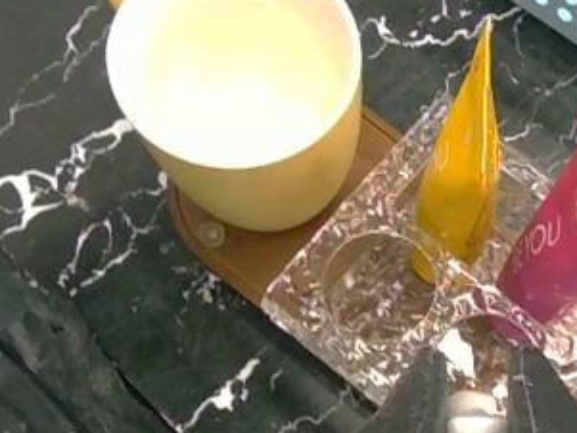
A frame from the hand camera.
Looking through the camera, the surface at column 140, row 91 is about 11.3 inches away.
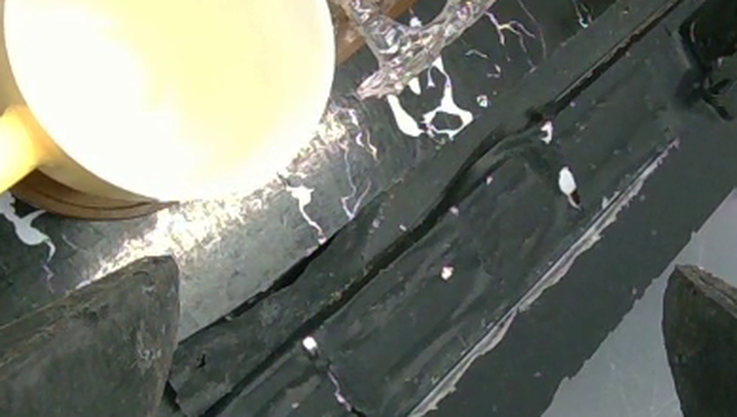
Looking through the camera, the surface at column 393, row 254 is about 15.4 inches away.
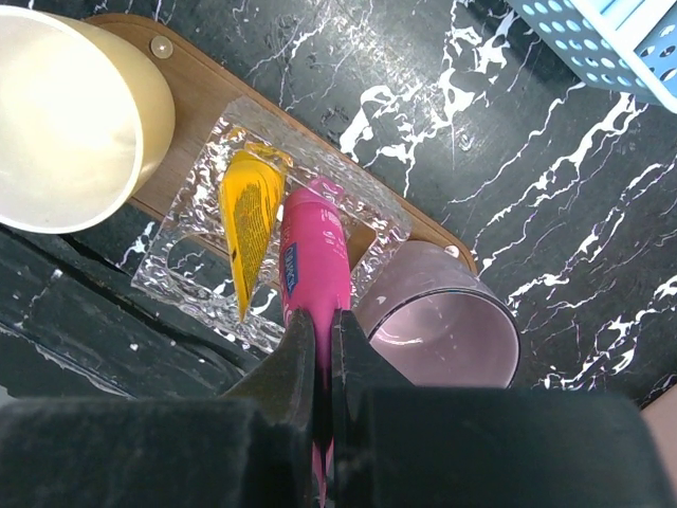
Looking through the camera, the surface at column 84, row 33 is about 6.4 inches away.
